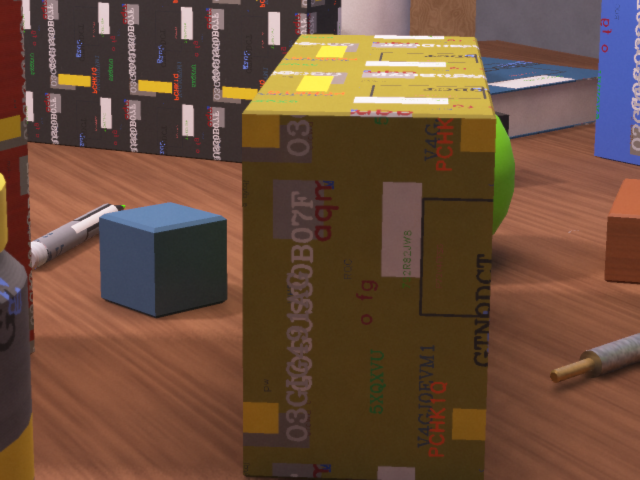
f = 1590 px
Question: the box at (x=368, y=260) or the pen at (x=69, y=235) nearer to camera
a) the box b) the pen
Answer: a)

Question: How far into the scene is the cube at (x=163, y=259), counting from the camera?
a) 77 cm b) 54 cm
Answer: b)

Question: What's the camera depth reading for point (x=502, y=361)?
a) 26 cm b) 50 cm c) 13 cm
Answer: b)

